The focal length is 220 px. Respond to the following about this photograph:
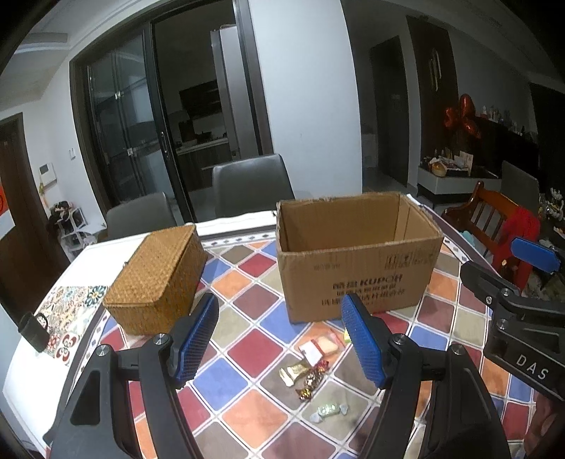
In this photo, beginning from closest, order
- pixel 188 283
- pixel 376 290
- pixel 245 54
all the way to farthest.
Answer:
pixel 376 290
pixel 188 283
pixel 245 54

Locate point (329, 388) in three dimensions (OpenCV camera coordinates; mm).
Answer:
(67, 199, 237)

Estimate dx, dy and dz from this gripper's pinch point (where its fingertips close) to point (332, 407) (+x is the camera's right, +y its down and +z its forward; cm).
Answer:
(6.6, 17.5, 7.5)

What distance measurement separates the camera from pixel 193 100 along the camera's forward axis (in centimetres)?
274.7

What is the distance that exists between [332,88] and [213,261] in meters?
1.248

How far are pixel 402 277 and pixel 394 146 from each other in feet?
10.269

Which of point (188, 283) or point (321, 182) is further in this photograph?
point (321, 182)

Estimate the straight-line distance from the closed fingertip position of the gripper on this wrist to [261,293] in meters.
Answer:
0.290

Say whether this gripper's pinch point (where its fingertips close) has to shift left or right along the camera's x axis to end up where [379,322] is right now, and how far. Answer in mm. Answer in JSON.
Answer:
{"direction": "right", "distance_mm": 46}

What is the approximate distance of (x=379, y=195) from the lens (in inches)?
13.95

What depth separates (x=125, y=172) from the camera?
1.395 meters

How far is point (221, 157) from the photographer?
3154 millimetres

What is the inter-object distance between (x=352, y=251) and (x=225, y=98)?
1.563 meters

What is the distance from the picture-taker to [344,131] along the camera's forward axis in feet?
4.088

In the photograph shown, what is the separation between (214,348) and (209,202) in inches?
109.63

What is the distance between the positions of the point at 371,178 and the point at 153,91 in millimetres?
2932

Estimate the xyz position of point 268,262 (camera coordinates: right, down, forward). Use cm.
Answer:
(-2.5, 5.0, 48.7)

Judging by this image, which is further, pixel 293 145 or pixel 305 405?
pixel 293 145

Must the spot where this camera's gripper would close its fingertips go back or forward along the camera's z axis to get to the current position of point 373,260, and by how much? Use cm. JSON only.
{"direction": "forward", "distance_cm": 12.3}

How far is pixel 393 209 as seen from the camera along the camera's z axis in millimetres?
367

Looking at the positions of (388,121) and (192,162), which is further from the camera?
(192,162)

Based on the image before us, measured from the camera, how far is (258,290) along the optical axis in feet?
1.371

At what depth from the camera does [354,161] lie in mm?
1359

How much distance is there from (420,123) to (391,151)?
954 millimetres

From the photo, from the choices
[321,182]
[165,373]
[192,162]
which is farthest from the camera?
[192,162]

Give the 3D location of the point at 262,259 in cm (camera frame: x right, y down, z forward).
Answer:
(-4.0, 4.5, 49.9)

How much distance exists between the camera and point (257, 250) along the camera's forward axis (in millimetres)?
533
